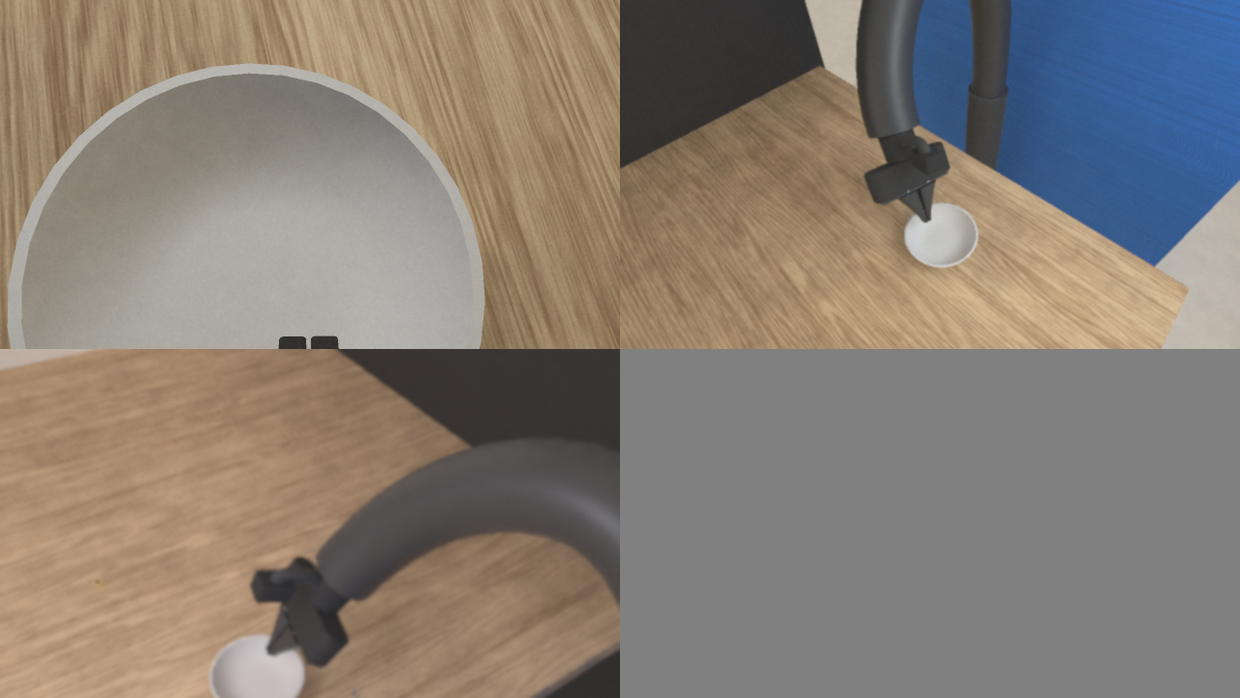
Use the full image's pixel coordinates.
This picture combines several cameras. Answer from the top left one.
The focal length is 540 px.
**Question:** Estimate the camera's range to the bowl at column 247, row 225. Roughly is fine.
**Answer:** Around 16 cm

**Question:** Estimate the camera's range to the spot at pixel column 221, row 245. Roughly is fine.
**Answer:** Around 16 cm

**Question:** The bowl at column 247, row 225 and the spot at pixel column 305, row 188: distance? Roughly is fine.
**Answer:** Around 2 cm

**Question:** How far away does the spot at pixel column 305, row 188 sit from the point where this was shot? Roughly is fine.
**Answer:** Around 16 cm

